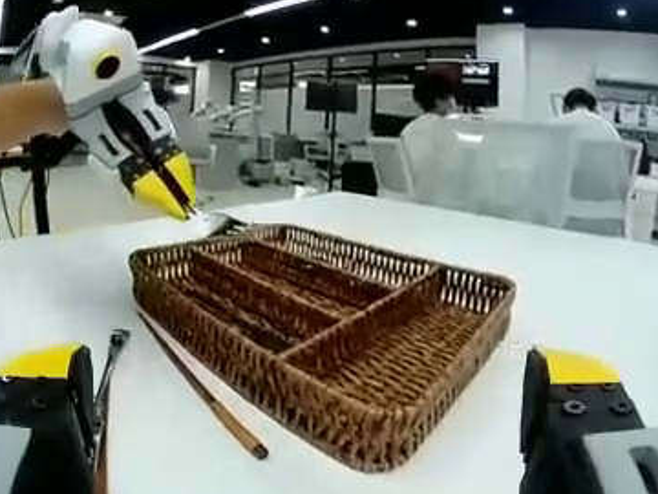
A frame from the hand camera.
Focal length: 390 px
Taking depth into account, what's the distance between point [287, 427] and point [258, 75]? roughly 5930 mm
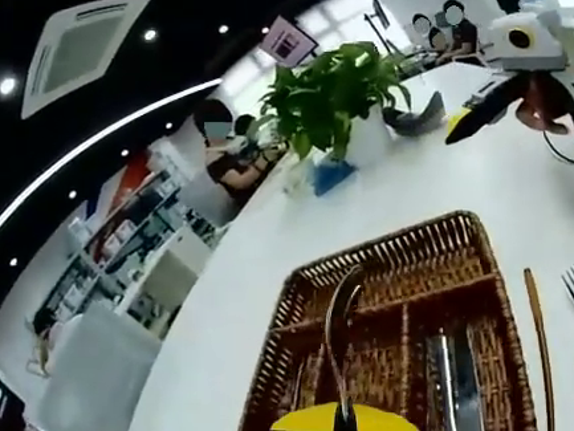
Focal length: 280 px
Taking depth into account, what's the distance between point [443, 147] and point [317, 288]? roughly 381 mm
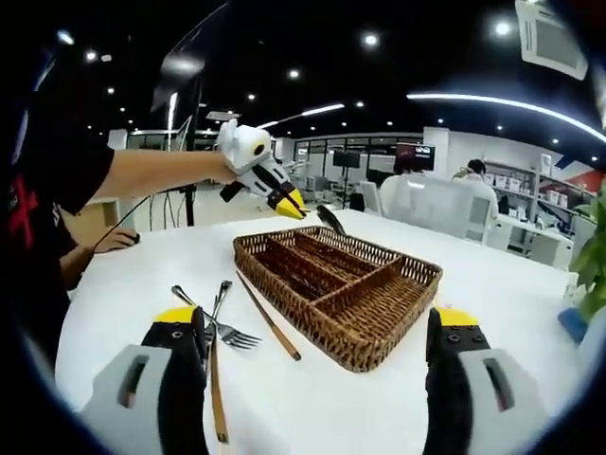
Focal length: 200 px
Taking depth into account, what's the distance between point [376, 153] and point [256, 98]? roughly 3578 mm
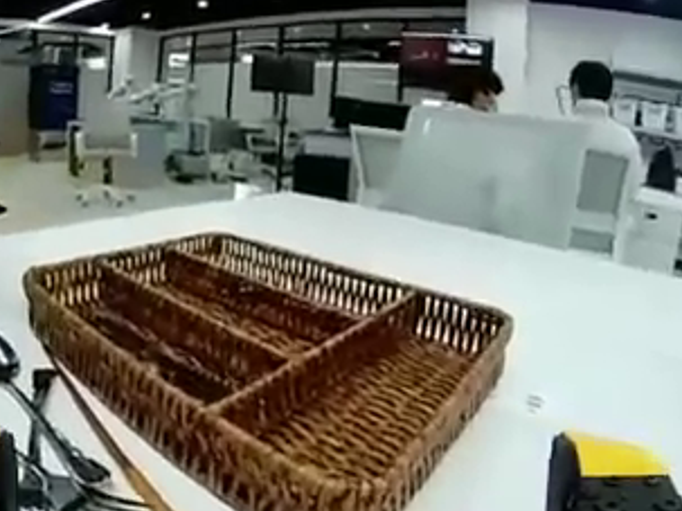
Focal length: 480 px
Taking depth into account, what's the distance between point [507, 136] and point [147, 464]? roughly 971 mm
